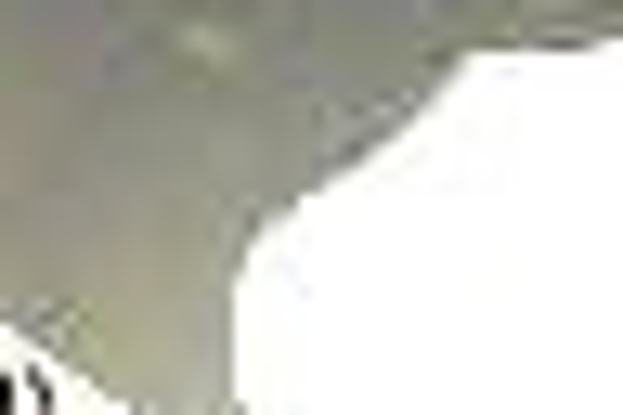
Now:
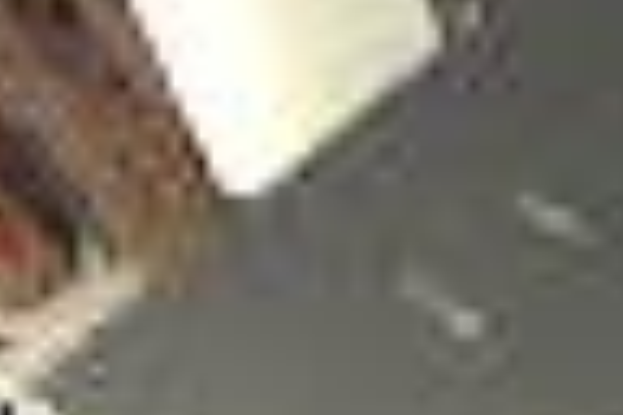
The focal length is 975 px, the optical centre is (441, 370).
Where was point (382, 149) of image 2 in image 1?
out of view
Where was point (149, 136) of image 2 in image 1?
out of view
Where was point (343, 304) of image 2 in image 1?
out of view
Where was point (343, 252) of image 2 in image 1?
out of view
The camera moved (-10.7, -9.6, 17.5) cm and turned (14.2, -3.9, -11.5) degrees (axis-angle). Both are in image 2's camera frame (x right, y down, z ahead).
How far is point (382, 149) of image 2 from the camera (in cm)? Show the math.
Same point in image 1: out of view, so can't triangulate
Depth by eye ≈ 48.9 cm
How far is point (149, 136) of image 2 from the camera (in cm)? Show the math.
Same point in image 1: out of view, so can't triangulate
Depth by eye ≈ 118.1 cm
